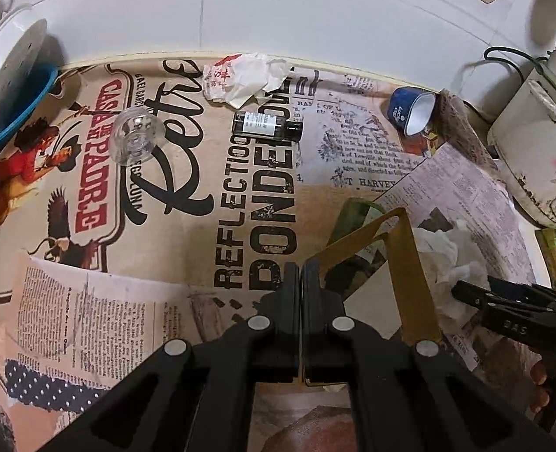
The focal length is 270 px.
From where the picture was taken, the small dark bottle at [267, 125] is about 26.7 centimetres away.
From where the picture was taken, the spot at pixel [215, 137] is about 27.9 centimetres away.
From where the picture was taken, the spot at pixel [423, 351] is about 6.2 centimetres away.
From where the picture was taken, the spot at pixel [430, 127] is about 35.4 centimetres away.
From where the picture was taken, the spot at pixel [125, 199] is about 22.6 centimetres away.
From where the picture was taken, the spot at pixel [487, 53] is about 26.4 centimetres away.
